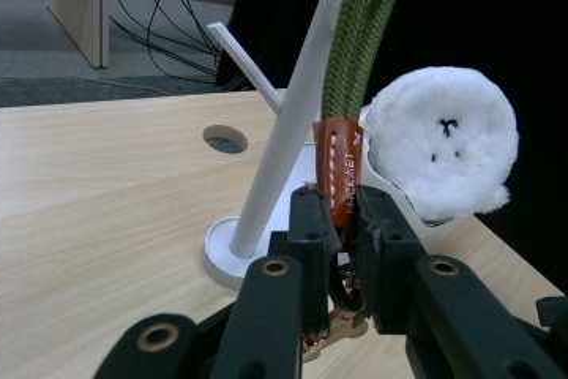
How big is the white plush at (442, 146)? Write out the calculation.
Physical size ≈ 12.4 cm
Opposite edges: (428, 68), (455, 216)
Apparent size = sqrt((455 - 428)^2 + (216 - 68)^2) = 150 px
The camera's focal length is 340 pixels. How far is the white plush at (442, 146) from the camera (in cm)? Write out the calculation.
Depth = focal length * physical size / apparent size = 340 * 12.4 / 150 = 28.1 cm
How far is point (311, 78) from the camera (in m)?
0.166
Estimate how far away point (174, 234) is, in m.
0.261
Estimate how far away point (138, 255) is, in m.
0.238
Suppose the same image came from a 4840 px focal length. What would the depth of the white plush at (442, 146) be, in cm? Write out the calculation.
Depth = focal length * physical size / apparent size = 4840 * 12.4 / 150 = 400.1 cm
